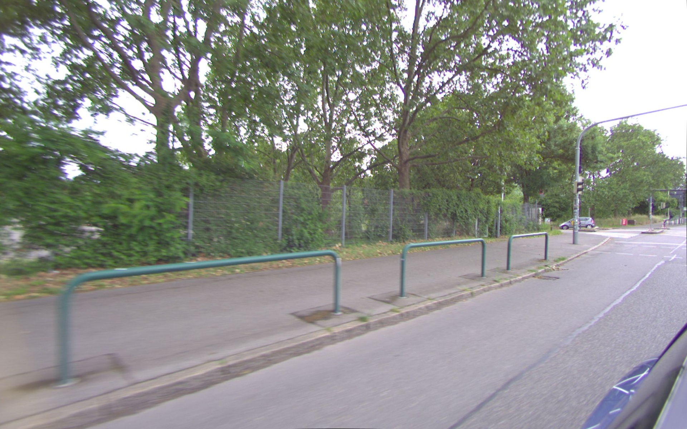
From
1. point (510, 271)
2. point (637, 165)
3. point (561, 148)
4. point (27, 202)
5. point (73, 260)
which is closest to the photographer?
point (27, 202)

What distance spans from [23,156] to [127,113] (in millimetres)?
2144

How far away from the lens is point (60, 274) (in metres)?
6.48

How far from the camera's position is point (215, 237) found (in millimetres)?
9047

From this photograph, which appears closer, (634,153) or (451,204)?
(451,204)

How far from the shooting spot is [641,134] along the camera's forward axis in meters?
49.0

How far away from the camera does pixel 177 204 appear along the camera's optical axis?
7.79 metres

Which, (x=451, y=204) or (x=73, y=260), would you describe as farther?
(x=451, y=204)

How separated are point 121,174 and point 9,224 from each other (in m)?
1.89

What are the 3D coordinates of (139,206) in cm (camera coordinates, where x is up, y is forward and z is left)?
(7, 718, 403)

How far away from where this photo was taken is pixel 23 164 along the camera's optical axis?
6.14 meters

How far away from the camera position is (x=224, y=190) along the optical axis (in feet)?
29.2

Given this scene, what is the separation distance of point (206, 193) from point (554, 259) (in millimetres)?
10220

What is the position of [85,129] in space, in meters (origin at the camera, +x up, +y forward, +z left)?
(1.53, 6.98, 4.98)

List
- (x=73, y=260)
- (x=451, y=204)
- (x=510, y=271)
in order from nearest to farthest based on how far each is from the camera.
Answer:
1. (x=73, y=260)
2. (x=510, y=271)
3. (x=451, y=204)

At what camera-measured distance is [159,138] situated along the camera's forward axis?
8825mm

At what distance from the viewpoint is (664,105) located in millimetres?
15134

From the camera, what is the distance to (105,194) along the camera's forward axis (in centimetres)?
711

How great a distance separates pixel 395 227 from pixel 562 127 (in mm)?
16692

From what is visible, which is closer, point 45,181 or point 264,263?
point 45,181

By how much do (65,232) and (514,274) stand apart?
9321 millimetres

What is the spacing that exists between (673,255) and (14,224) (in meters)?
18.7

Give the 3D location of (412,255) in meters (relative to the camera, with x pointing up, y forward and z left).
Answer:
(-1.29, 10.70, -2.21)
